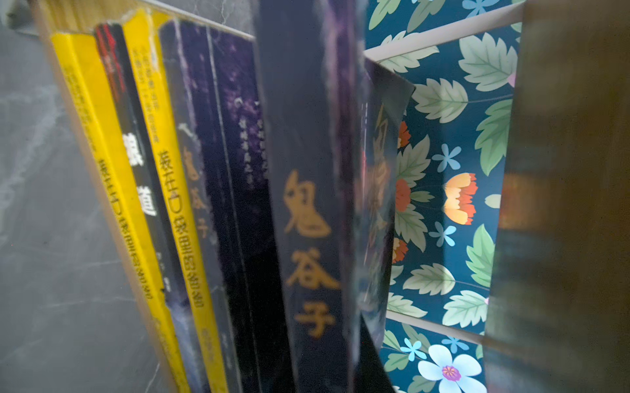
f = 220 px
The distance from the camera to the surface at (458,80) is 10 inches.
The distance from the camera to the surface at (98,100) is 3 inches.
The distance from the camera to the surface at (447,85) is 10 inches.
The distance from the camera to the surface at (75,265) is 4 inches.
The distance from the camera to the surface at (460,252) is 12 inches.
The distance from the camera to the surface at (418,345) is 14 inches.
